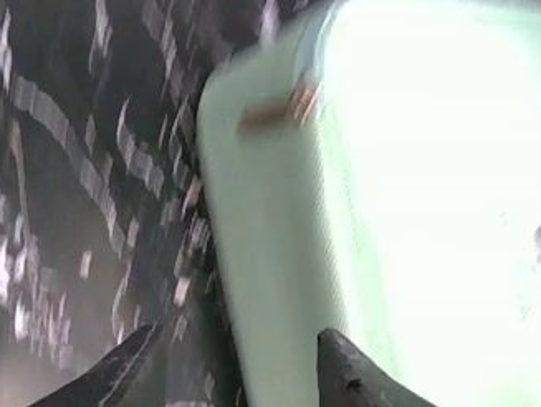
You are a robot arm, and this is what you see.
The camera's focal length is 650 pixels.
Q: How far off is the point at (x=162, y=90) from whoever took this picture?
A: About 32.1 centimeters from the camera.
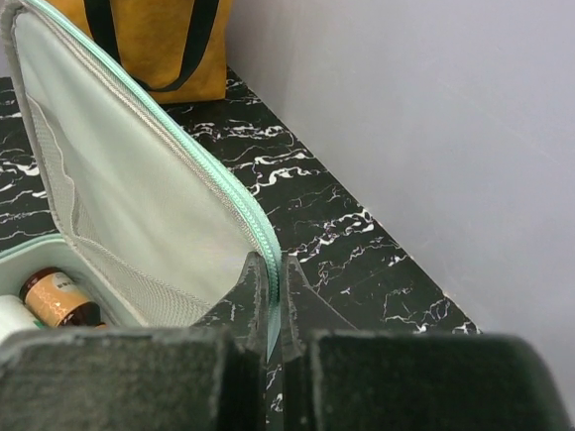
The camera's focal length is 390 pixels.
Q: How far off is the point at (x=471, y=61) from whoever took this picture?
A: About 42.1 centimeters from the camera.
